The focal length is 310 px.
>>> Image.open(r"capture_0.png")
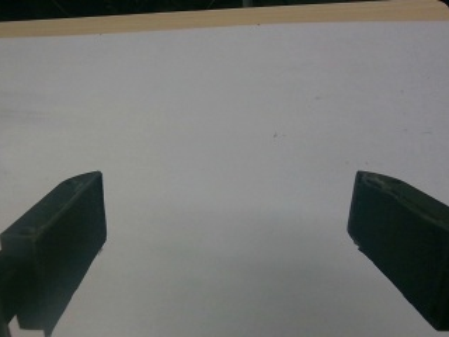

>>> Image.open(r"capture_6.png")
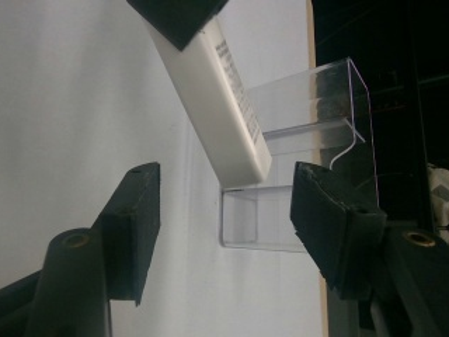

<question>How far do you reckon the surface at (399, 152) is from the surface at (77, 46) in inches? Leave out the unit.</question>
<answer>67.5</answer>
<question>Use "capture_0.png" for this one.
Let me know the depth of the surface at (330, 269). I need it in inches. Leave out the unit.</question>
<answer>6.4</answer>
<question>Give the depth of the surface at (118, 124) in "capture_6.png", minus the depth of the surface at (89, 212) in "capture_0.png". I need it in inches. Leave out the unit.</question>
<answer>3.6</answer>
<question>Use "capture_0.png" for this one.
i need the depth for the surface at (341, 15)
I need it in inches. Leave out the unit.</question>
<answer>14.1</answer>
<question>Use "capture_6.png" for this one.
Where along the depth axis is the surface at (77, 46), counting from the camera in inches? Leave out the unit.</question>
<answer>6.1</answer>
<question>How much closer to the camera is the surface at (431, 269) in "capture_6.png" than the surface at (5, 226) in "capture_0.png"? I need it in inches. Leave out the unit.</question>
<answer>5.6</answer>
